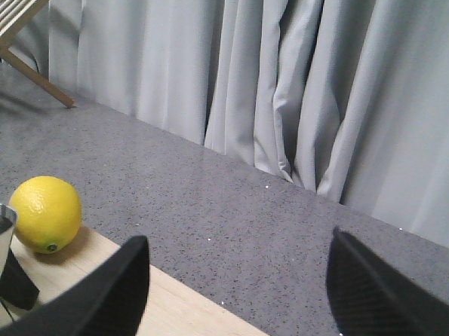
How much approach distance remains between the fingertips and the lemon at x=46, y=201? around 22.0 cm
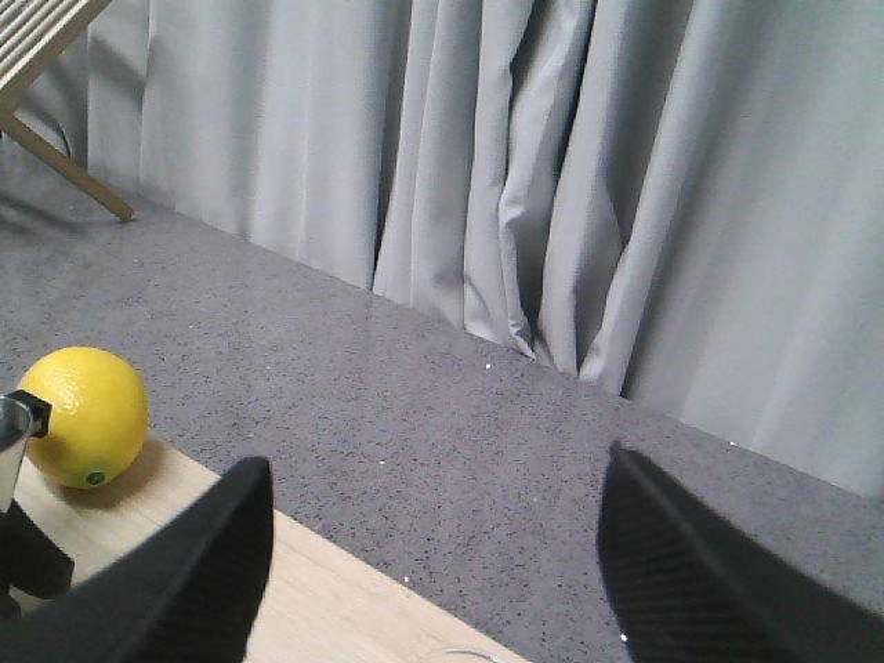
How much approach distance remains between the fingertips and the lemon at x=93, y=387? around 22.5 cm
